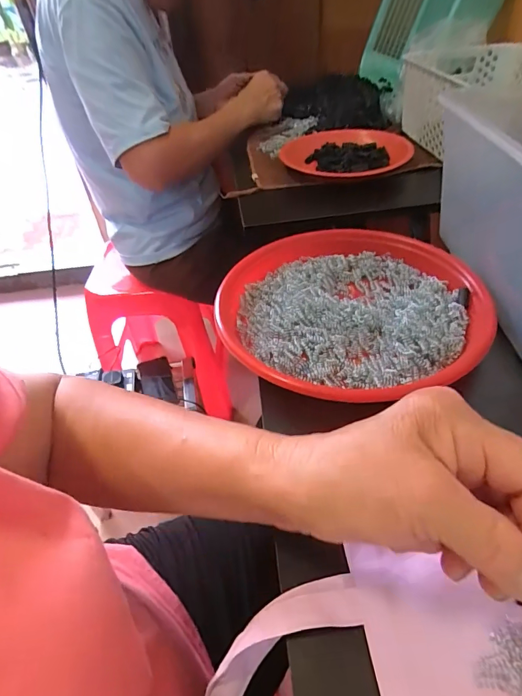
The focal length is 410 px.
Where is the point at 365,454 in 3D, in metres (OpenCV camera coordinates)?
(0.044, 0.045, 0.174)

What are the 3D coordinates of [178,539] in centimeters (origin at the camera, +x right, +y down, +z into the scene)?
(-8.9, 20.7, 44.1)

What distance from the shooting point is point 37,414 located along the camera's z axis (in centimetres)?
27.5

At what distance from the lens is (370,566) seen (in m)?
0.230

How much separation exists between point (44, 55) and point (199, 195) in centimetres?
33.3

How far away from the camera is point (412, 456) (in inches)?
6.52

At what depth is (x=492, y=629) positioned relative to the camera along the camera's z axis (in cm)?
20.6

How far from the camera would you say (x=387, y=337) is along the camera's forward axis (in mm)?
359

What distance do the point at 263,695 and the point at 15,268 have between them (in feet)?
6.683

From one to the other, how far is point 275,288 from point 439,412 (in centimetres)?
26.9

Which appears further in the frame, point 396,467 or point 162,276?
point 162,276

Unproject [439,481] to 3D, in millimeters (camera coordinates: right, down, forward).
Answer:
(69, 52, 160)

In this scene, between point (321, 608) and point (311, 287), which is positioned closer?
point (321, 608)

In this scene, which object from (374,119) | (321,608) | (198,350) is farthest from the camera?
(198,350)

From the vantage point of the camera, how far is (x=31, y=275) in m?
1.839

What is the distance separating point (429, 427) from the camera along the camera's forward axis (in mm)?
171

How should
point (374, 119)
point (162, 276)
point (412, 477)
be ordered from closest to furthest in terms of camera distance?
point (412, 477) → point (374, 119) → point (162, 276)

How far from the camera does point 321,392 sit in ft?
0.997

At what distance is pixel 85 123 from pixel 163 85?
6.17 inches

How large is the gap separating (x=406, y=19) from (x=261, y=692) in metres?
1.375

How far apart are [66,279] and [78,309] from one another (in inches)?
5.63

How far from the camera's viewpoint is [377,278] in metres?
0.435

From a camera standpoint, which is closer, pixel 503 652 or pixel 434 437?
pixel 434 437
